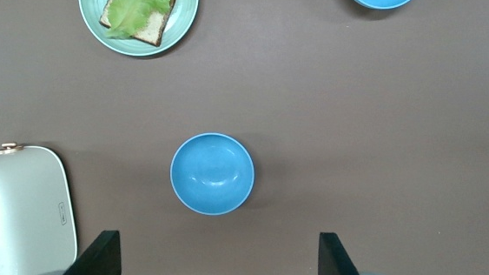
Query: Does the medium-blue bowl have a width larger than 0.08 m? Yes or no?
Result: yes
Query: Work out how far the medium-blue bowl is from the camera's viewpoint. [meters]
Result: 0.579 m
